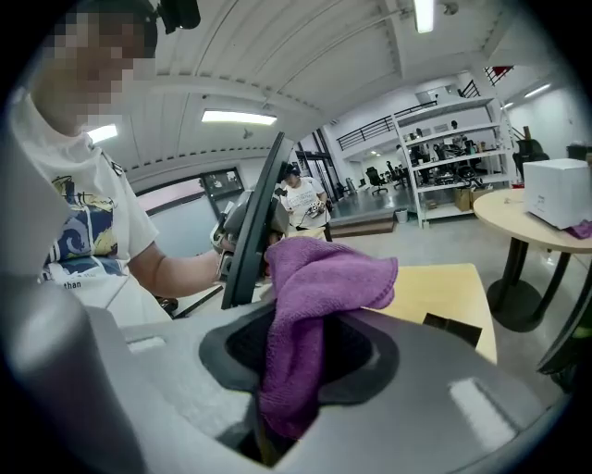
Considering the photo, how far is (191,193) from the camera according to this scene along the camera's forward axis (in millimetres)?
2584

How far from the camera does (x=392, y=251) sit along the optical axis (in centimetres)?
176.6

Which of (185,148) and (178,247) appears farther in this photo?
(178,247)

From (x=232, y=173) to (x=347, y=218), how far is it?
10.309ft

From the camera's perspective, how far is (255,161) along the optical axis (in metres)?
3.45

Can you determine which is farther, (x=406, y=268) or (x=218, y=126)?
(x=218, y=126)

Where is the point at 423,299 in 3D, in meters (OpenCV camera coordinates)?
(0.361, 0.186, 0.308)

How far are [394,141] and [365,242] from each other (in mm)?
6629

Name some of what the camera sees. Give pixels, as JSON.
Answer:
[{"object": "cloth", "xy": [310, 295]}]

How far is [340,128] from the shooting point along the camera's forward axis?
6.18 m

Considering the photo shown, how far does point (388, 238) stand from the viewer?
2.12 meters

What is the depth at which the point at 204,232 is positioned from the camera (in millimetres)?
2763

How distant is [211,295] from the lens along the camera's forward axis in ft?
8.10

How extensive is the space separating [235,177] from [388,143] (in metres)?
7.24

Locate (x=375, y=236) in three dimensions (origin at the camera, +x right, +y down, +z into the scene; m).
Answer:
(1.387, 0.015, 2.378)

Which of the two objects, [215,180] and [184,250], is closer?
[184,250]

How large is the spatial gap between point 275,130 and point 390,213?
3.16 m

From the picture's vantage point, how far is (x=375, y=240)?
2258 mm
